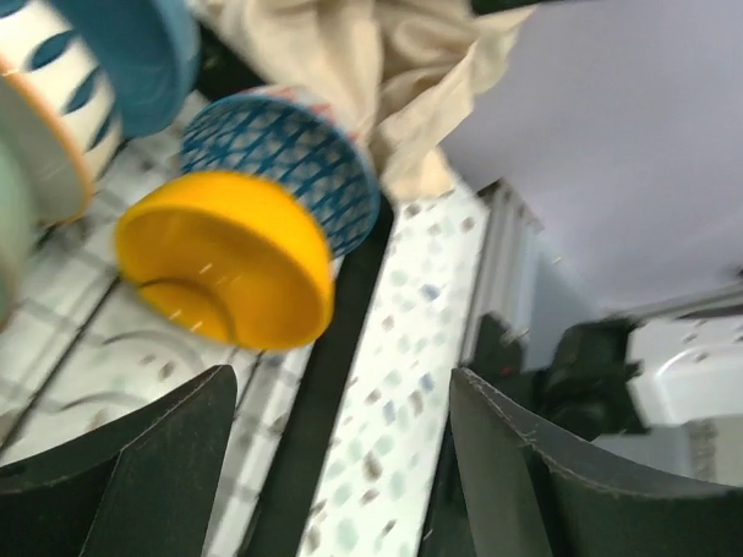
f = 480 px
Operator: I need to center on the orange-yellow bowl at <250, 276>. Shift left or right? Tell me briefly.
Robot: left
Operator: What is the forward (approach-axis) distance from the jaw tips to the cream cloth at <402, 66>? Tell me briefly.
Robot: About 33.3 centimetres.
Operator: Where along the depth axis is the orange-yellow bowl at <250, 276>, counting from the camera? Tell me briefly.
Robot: That's 24.9 centimetres.
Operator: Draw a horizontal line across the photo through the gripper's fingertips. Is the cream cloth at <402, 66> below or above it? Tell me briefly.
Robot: In the photo, the cream cloth at <402, 66> is above the gripper's fingertips.
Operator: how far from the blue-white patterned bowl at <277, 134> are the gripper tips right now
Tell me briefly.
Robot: Approximately 15.8 centimetres.
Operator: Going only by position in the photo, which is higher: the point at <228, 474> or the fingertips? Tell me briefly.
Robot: The fingertips are higher in the photo.
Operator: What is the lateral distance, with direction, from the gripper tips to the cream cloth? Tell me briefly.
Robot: About 4.0 centimetres to the right.
